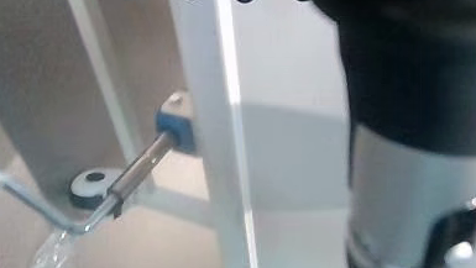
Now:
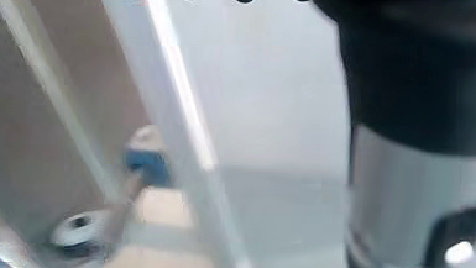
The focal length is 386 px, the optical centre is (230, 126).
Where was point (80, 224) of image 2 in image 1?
[98, 178]
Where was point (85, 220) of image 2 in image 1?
[103, 175]
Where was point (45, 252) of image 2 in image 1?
[59, 200]
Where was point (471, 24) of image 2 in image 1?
on the gripper
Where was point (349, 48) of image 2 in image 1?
on the gripper
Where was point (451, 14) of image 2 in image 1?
on the gripper
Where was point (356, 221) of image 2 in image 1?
on the gripper
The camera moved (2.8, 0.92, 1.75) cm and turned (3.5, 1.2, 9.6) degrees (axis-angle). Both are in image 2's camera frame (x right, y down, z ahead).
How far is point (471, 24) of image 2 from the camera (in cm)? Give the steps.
In image 1: it moves with the camera, so can't triangulate
Depth ≈ 5.3 cm
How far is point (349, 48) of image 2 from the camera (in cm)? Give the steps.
In image 1: it moves with the camera, so can't triangulate
Depth ≈ 6.7 cm
